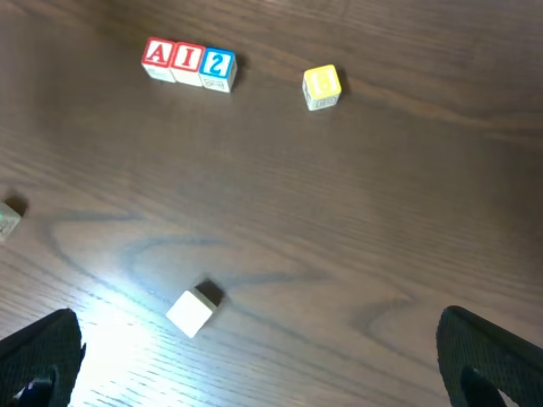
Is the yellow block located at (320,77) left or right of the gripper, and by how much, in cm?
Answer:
6.3 centimeters right
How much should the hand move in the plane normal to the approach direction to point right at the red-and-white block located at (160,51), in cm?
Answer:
9.6 centimeters left, 5.6 centimeters up
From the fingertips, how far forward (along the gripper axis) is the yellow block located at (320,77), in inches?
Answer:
11.8 inches
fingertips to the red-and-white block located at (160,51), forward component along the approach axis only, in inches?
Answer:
12.7 inches
